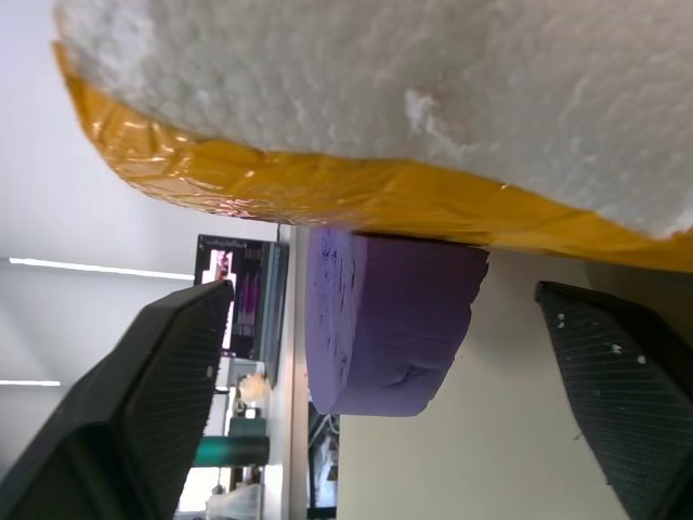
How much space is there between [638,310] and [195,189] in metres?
0.080

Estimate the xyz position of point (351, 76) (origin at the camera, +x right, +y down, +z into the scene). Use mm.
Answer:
(1, -24, 54)

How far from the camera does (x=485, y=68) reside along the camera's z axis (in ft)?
0.178

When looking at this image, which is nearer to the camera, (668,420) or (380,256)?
(668,420)

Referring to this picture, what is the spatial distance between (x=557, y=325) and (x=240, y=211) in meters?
0.069

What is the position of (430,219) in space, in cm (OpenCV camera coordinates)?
(1.4, -0.7, 7.1)

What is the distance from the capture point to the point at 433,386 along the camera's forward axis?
11.2 cm

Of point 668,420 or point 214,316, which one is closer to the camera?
point 668,420

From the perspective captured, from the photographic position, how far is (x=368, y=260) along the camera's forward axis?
92 millimetres

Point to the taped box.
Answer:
(434, 98)

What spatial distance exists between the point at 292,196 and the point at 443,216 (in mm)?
24

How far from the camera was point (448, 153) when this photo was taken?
0.057m

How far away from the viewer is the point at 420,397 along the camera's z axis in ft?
0.377

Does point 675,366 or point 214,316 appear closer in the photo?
point 675,366

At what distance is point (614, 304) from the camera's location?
0.078 metres

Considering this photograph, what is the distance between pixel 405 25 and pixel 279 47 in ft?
0.051

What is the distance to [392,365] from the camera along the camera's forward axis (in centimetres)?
10.7

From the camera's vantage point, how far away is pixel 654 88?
54 mm
